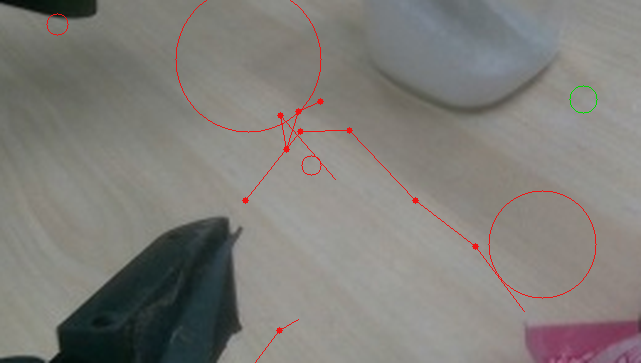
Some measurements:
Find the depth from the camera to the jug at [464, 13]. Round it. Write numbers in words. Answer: Nineteen centimetres
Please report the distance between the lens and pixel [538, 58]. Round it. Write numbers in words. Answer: Twenty-two centimetres
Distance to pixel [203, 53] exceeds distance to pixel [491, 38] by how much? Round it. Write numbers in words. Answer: Eight centimetres
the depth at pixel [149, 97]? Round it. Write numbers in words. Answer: Twenty-six centimetres
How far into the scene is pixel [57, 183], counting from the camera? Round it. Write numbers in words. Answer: Twenty-three centimetres
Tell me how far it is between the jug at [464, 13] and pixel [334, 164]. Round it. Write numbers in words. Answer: Seven centimetres
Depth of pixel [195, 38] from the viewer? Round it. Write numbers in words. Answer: Twenty-nine centimetres
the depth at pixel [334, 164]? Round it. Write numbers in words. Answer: Twenty-one centimetres
